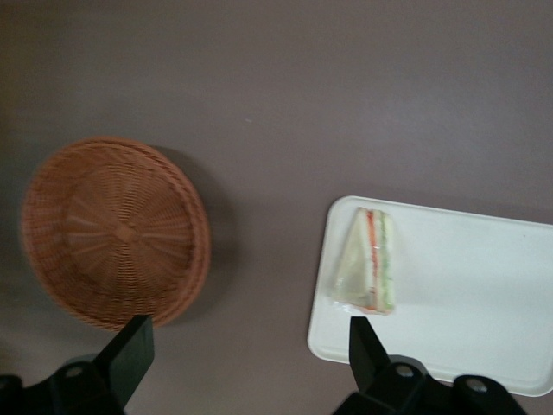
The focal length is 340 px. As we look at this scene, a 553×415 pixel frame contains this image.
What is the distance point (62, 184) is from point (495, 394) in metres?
0.580

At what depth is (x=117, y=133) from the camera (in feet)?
1.686

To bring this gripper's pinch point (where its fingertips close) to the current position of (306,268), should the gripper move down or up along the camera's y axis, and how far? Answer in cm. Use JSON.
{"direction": "down", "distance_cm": 3.5}

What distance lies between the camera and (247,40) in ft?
1.553

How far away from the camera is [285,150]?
49.3 centimetres

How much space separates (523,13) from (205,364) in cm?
69.2

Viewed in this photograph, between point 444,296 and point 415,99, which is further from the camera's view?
point 444,296

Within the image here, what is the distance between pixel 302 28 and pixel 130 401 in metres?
0.676

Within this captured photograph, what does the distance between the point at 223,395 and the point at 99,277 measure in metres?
0.289

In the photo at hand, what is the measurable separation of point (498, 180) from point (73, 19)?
0.660 meters

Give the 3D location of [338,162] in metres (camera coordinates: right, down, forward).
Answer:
(0.086, -0.071, 0.488)

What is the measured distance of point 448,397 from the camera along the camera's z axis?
0.319 feet

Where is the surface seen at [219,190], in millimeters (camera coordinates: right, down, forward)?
(-90, -33, 512)

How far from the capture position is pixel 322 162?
1.610 ft

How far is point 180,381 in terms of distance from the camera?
577 millimetres

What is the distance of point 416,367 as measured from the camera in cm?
10.6

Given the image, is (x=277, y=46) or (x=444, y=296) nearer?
(x=277, y=46)

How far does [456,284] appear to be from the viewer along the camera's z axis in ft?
1.636

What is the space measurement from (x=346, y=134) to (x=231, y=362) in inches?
16.26

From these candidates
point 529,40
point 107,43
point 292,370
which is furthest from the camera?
point 292,370

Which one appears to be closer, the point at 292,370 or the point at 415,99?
the point at 415,99

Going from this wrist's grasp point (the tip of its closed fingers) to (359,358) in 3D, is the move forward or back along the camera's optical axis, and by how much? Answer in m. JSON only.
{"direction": "back", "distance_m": 0.036}

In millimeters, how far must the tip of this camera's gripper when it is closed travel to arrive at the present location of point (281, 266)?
362

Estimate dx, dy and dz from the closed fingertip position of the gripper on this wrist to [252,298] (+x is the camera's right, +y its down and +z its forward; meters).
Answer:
(-0.030, 0.086, 0.374)

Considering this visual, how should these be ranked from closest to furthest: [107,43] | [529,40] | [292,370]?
[529,40]
[107,43]
[292,370]

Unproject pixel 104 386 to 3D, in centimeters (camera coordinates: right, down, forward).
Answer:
(-5.0, 5.0, 9.5)

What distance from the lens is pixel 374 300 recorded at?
0.507 m
